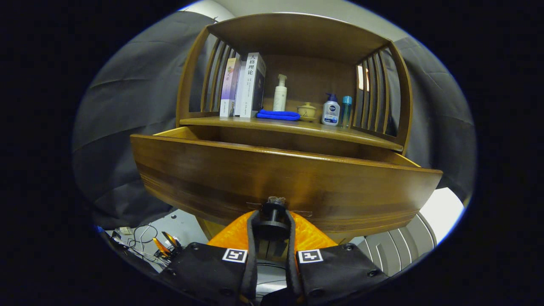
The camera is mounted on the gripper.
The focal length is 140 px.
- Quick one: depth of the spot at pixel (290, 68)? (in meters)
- About 0.484 meters.
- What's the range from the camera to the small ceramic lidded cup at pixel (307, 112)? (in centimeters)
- About 46.0 centimeters.
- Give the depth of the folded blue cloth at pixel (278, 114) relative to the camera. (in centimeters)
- About 41.3 centimeters.
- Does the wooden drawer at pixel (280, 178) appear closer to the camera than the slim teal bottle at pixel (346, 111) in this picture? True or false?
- True.
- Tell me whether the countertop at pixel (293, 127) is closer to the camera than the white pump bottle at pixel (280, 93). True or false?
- True.
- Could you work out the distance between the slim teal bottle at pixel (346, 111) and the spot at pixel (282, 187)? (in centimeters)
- About 46.1 centimeters.
